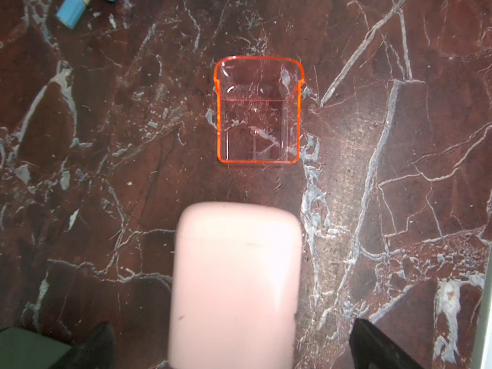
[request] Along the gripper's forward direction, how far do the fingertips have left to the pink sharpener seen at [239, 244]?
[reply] Something like 1.5 cm.
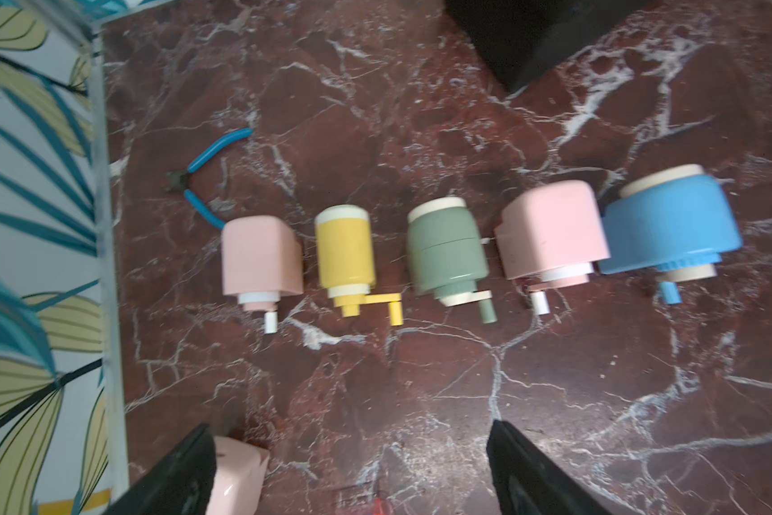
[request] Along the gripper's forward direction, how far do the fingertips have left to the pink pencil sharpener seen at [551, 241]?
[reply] Something like 15.4 cm.
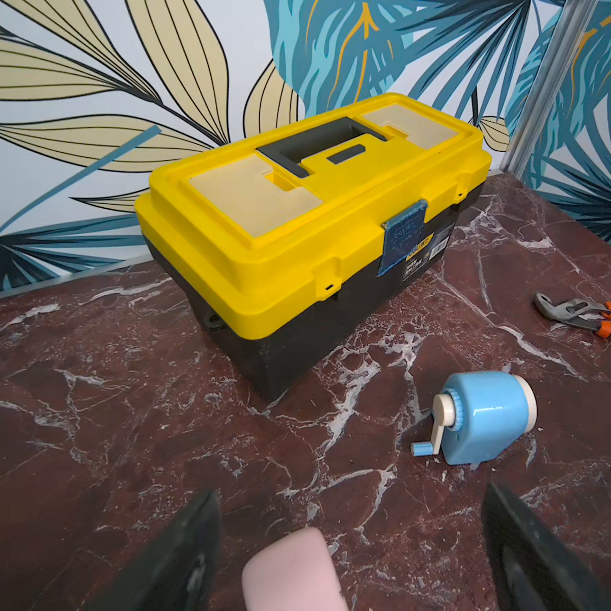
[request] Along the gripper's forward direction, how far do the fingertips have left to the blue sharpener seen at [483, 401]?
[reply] Something like 15.7 cm.
